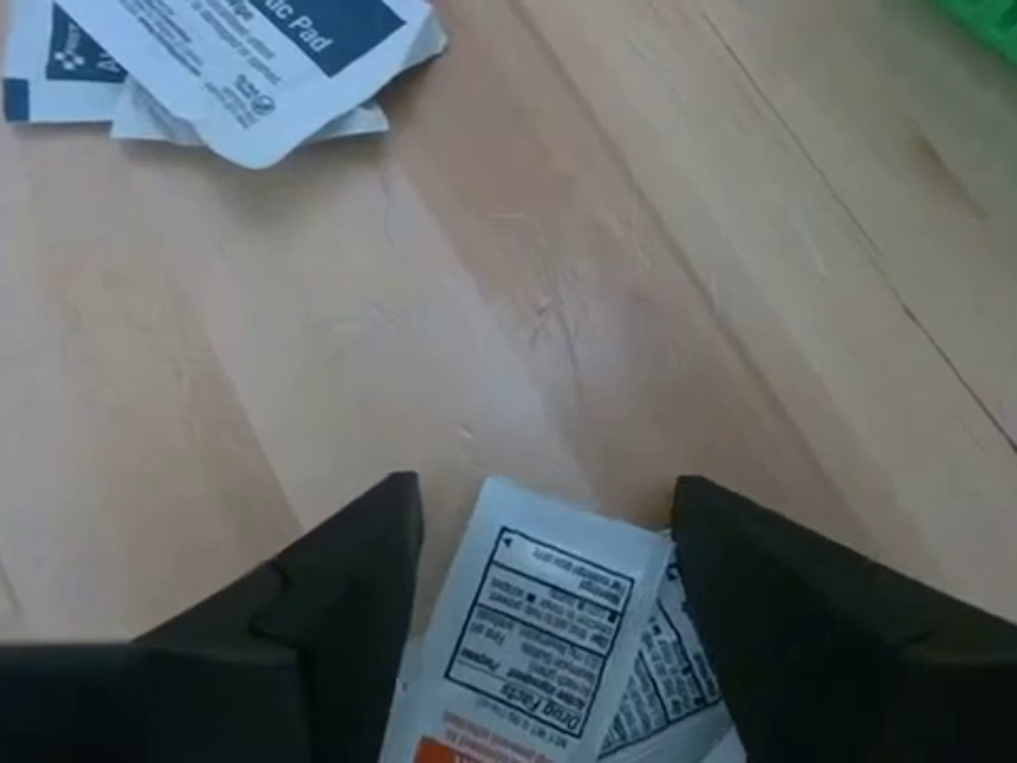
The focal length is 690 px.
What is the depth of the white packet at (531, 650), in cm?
10.7
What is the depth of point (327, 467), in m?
0.112
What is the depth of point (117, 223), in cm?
11.8
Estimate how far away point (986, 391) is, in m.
0.120
